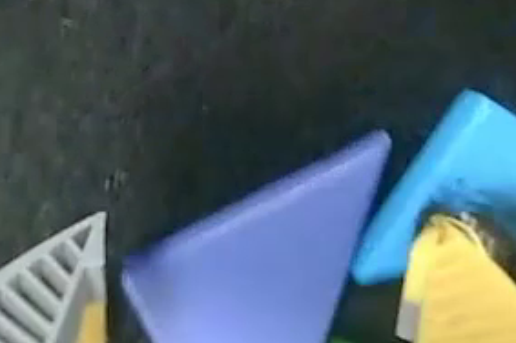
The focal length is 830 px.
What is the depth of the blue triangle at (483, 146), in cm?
12.7
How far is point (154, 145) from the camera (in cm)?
13.2
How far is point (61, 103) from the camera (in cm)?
13.2
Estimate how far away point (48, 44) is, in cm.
13.0
